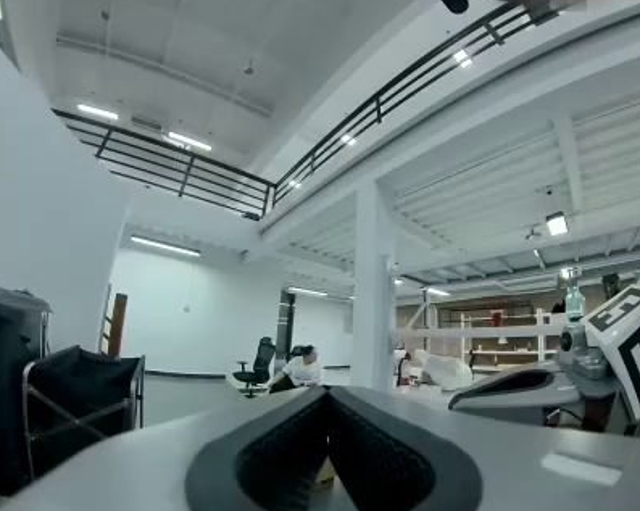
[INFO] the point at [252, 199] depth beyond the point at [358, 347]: 9 feet
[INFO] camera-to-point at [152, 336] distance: 12 feet
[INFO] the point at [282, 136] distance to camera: 16 feet
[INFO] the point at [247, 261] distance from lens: 16 feet
